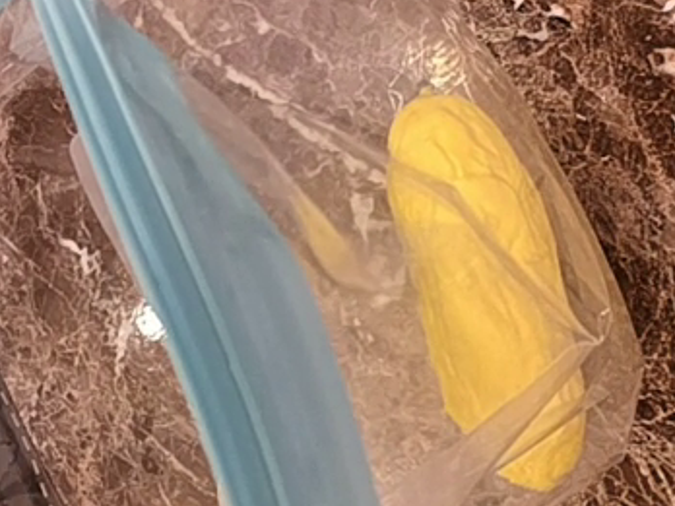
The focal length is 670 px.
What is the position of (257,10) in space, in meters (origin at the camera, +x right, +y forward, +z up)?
(-0.031, 0.255, 0.098)

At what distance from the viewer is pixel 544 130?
23.1 cm

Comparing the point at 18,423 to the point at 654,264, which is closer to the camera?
the point at 654,264

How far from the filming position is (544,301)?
17.9 centimetres

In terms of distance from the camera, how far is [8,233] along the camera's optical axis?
320 millimetres

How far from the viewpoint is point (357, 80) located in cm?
23.9

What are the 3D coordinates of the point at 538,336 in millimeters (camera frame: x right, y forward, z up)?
(55, 176, -22)

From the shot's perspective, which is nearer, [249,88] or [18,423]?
[249,88]

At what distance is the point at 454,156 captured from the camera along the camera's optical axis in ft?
0.603

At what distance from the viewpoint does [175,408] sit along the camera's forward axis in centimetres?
27.3

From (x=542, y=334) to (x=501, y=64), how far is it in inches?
4.36

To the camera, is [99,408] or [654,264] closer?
[654,264]

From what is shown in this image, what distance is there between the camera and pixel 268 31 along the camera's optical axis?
251 mm

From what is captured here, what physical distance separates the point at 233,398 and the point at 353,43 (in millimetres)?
204

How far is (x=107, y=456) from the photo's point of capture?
0.932 feet

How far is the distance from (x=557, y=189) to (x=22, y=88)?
278mm

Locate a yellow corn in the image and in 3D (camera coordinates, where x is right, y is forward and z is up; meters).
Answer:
(485, 287), at (0.040, 0.177, -0.009)

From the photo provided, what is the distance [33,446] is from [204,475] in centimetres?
10.3
